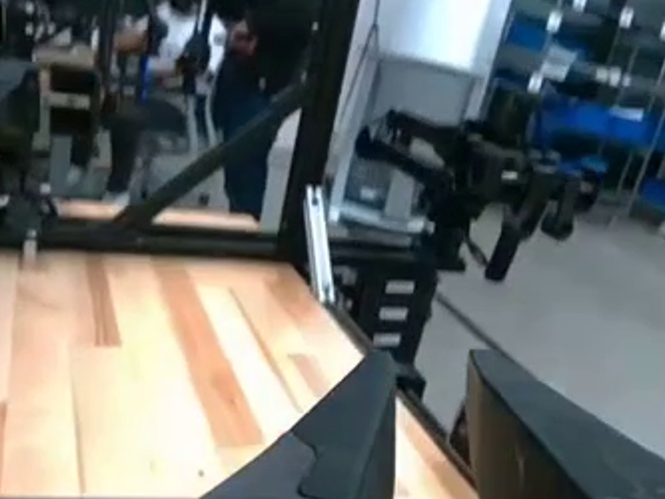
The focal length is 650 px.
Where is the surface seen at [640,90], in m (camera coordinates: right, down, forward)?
(2.380, -1.229, 4.859)

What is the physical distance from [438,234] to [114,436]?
0.62 meters

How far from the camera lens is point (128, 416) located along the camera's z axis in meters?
0.49

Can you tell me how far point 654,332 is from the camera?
357.6 centimetres

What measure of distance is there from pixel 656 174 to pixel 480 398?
5.66 metres

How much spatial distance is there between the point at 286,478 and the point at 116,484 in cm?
40.6

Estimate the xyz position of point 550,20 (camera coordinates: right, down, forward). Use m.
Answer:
(1.566, -1.642, 4.576)

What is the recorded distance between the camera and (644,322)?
145.20 inches

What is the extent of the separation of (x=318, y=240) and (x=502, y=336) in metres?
2.46

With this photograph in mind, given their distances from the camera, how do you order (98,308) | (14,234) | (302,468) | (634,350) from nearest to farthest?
(302,468) → (98,308) → (14,234) → (634,350)

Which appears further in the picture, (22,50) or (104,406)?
(22,50)

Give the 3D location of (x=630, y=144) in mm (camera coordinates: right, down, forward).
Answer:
(2350, -828, 4959)

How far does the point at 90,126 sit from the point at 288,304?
283 mm

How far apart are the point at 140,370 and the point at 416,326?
51.7 cm

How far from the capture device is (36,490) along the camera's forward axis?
0.41 m

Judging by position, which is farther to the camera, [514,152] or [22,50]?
[514,152]

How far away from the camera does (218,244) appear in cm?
84.7

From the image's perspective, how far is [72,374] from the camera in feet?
1.74

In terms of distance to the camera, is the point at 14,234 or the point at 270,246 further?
the point at 270,246

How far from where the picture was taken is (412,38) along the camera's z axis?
385.2 centimetres

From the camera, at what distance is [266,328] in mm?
682

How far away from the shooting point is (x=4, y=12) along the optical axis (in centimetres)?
55.5

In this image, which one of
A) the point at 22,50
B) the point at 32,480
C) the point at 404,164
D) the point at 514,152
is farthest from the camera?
the point at 404,164
